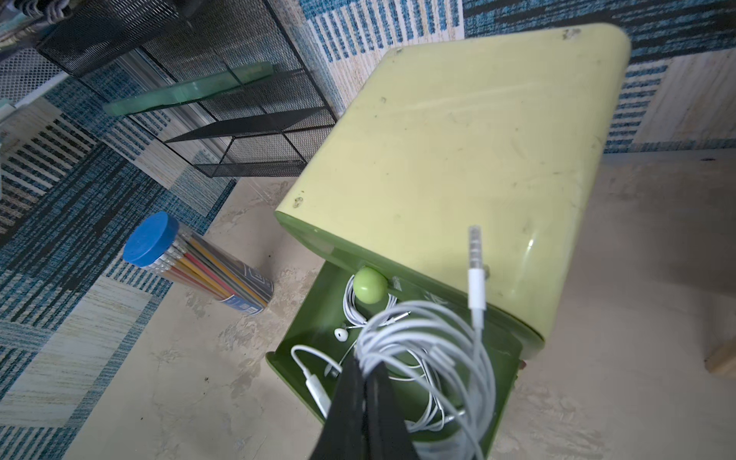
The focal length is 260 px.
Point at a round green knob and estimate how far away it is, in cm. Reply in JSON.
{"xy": [369, 283], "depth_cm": 17.8}
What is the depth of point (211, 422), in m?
0.390
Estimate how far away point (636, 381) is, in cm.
24.5
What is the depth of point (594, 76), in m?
0.152
